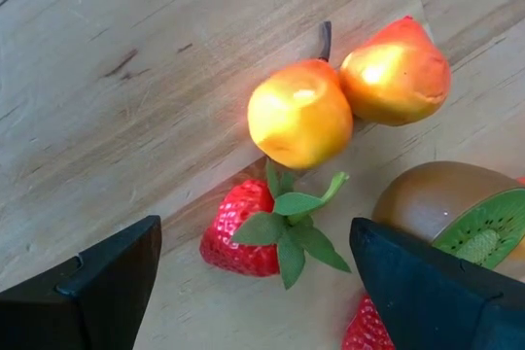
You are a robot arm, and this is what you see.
Question: Is it untrue that the halved green kiwi located at (486, 232) is not left of the red strawberry located at (367, 336)?
Answer: no

Question: If I slice the image with a vertical cut through the gripper, which piece, right or left, would contain the halved green kiwi located at (486, 232)?
Answer: right

Question: Would telling the robot to swing its gripper leftward in the camera frame send it away from it or toward it, with respect to the red strawberry located at (367, 336)?
Answer: away from it

